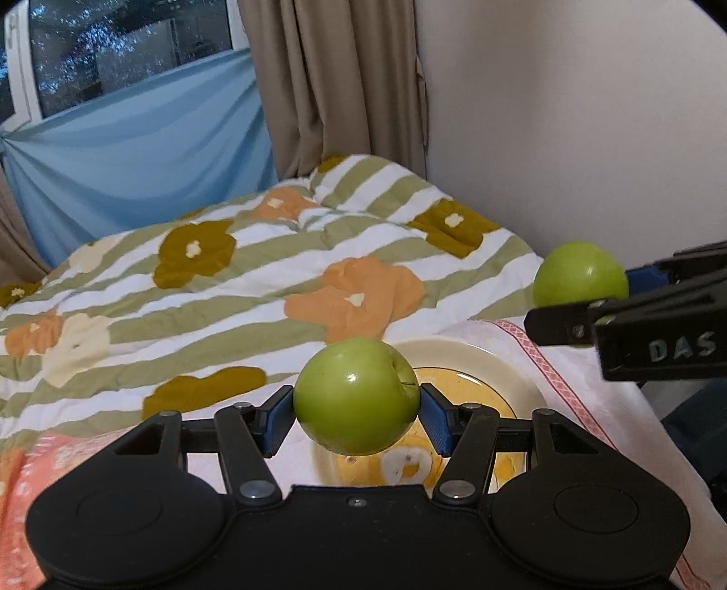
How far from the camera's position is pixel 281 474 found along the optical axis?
255 mm

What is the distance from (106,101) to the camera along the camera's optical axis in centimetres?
81.3

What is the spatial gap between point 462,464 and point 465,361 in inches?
9.69

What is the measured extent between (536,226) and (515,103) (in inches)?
15.34

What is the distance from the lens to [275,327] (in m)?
0.62

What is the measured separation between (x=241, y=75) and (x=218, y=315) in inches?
38.73

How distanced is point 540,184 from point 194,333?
98.6cm

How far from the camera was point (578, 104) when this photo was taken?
1.925 feet

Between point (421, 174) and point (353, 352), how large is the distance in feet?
4.56

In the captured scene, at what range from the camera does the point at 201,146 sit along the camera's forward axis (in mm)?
1108

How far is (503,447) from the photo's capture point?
9.6cm

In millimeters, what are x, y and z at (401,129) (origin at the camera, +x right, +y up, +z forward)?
(177, 754, 1221)

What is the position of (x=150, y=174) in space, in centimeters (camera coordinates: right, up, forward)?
(-82.0, 55.6, 107.4)

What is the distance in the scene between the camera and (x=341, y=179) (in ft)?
3.33

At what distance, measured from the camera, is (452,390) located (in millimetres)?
297

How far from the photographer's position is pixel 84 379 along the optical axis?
56.3cm

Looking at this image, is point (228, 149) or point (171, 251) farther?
point (228, 149)

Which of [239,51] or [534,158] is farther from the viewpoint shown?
[239,51]

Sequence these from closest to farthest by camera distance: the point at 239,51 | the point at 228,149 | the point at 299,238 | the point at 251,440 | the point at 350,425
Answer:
the point at 251,440 → the point at 350,425 → the point at 299,238 → the point at 239,51 → the point at 228,149

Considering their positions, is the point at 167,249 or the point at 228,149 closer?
the point at 167,249

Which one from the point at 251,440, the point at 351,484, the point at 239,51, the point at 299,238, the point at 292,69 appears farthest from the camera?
the point at 239,51

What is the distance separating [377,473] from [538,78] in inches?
38.83

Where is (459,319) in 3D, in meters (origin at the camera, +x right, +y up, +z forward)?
(0.189, -0.008, 0.618)
